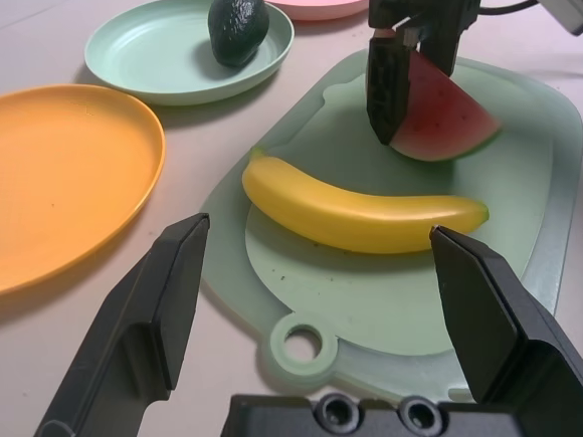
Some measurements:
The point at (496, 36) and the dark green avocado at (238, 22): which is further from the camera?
The point at (496, 36)
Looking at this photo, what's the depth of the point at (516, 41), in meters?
0.402m
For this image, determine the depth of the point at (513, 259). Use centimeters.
22.6cm
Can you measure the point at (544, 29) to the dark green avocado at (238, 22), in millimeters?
324mm
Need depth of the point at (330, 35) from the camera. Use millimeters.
416mm
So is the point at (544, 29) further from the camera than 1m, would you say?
No
